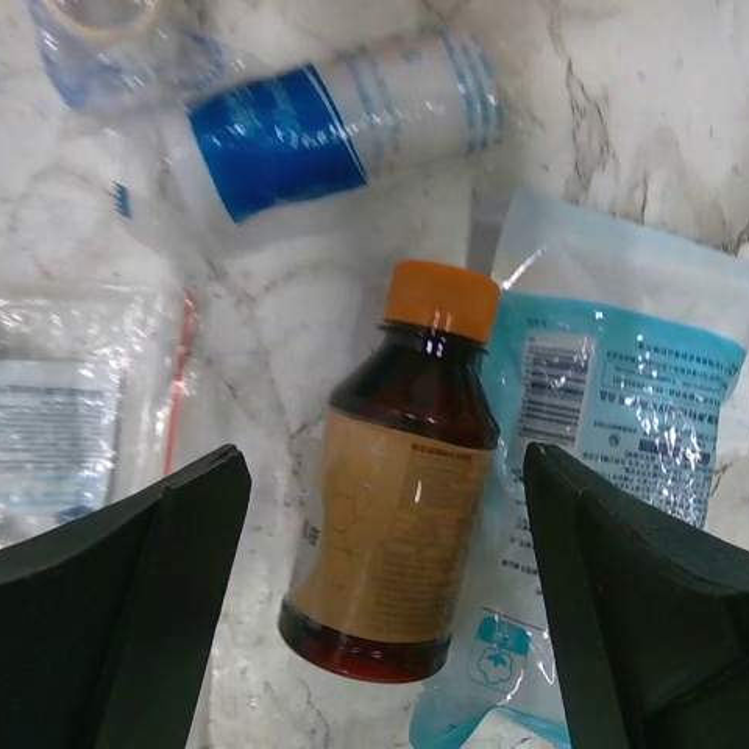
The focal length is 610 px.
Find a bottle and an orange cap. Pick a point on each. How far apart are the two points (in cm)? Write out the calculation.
Bottle: at (411, 440), depth ~ 13.7 cm
Orange cap: at (431, 295), depth ~ 14.6 cm
Offset in the image plane ~ 3.4 cm
Depth offset = 14.6 - 13.7 = 0.9 cm
Distance = sqrt(offset in the image plane**2 + depth offset**2) = sqrt(3.4**2 + 0.9**2) = 3.5 cm
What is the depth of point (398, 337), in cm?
14.9
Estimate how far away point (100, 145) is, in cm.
16.7
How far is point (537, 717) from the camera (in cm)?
16.4
